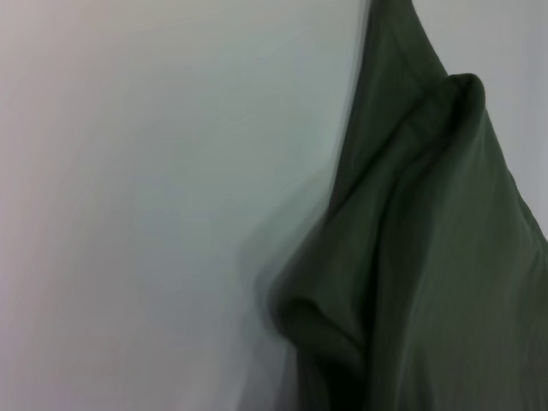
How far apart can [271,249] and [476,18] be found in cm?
23.6

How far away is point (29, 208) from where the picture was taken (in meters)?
0.110

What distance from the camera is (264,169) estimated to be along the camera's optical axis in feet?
0.548

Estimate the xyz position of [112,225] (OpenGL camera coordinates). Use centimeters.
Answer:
(-3.7, -0.4, -12.4)

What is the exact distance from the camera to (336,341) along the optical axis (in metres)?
0.174

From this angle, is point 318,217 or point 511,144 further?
point 511,144

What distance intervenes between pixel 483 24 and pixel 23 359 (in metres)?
0.324

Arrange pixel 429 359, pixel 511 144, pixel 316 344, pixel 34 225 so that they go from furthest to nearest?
pixel 511 144 > pixel 429 359 > pixel 316 344 > pixel 34 225

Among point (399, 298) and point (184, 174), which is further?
point (399, 298)

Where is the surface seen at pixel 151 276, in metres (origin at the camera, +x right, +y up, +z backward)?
(-0.030, -0.018, -0.133)

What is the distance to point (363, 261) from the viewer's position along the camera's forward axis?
19.2 centimetres

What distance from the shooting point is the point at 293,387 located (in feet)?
0.578

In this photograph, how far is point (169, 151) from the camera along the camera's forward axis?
0.138 meters

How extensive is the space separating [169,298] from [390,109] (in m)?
0.136

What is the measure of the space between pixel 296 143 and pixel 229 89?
0.114 ft

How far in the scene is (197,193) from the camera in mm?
145

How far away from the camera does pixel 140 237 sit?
0.131m

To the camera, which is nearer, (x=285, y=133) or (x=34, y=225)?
(x=34, y=225)

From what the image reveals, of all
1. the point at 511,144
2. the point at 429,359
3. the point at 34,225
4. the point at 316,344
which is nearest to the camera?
the point at 34,225

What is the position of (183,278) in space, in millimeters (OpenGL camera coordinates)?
(-23, -19, -141)

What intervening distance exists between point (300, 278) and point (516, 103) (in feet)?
0.938

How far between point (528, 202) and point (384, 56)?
23.6 cm

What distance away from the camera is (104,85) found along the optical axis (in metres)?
0.124
